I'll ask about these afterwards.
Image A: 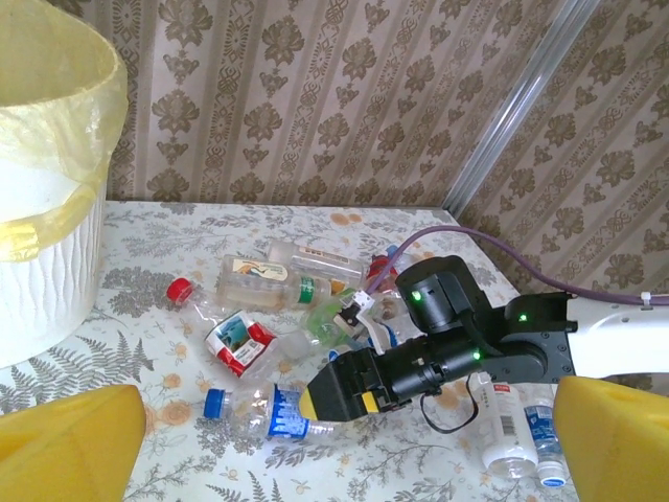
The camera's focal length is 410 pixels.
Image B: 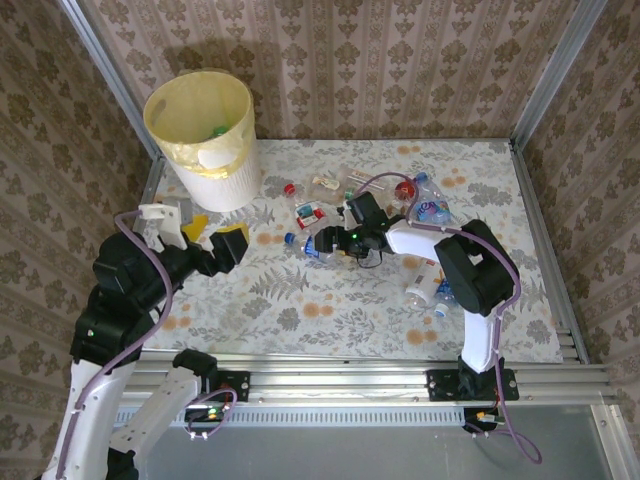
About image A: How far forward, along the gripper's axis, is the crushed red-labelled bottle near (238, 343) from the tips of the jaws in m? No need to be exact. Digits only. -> 0.33
